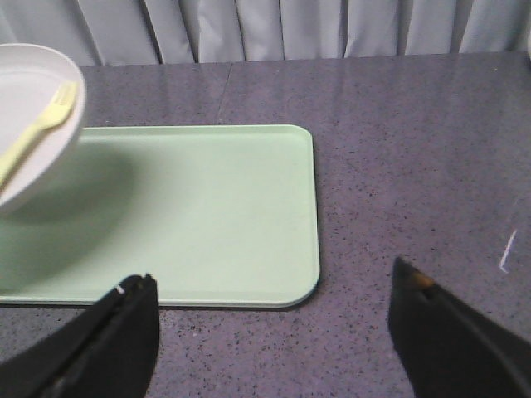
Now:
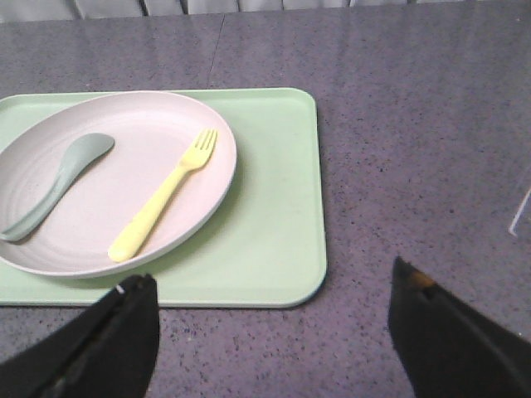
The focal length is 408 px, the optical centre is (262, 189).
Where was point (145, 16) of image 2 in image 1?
[160, 64]
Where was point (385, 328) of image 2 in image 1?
[372, 327]
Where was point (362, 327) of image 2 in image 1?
[350, 326]
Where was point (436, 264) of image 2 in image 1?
hidden
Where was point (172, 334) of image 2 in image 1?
[179, 330]
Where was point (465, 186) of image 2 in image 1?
[445, 208]
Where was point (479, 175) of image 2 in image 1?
[458, 199]
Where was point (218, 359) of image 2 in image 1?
[220, 352]
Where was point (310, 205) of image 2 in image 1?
[306, 222]
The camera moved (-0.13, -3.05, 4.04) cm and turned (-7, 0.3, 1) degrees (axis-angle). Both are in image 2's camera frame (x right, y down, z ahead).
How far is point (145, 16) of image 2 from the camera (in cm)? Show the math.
In image 1: (160, 64)
Lens distortion: small
Without the rotation = (160, 64) rotated by (7, -0.3, -1) degrees = (150, 9)
Shift in y = 9 - 16 = -7 px, too small to triangulate
Depth: about 65.5 cm
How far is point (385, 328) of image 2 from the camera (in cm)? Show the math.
In image 1: (372, 327)
Lens distortion: small
Without the rotation = (372, 327) rotated by (7, -0.3, -1) degrees = (368, 271)
Shift in y = 271 - 328 = -57 px
Pixels from centre = 271 - 189 = 82 px
Depth = (focal length * move down - pixels from centre * move ahead) / shift = (408 * (-3.05) - 82 * 4.04) / (-57) = (-1244.4 - 331.28) / (-57) = -1575.68 / (-57) = 27.6 cm
